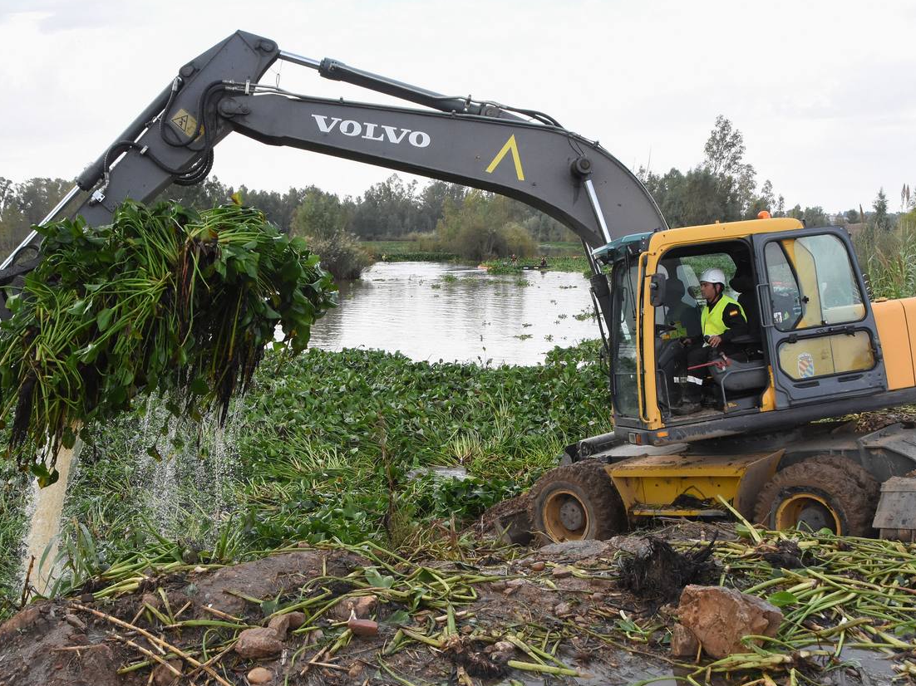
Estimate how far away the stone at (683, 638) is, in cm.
389.1
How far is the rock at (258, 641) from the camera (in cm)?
378.3
